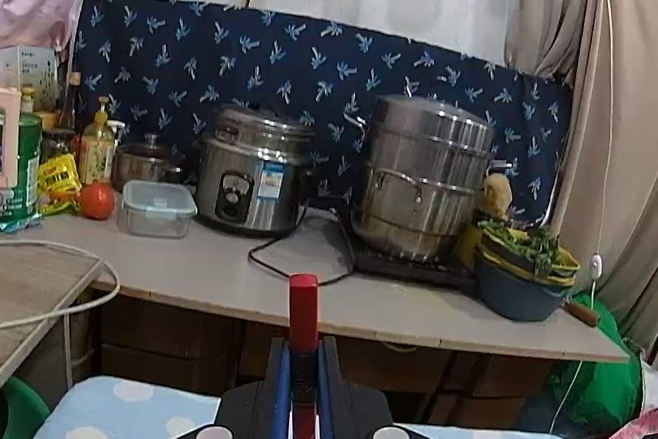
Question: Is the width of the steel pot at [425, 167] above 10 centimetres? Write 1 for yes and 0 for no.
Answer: 1

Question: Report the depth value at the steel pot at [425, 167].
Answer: Somewhere near 0.860 metres.

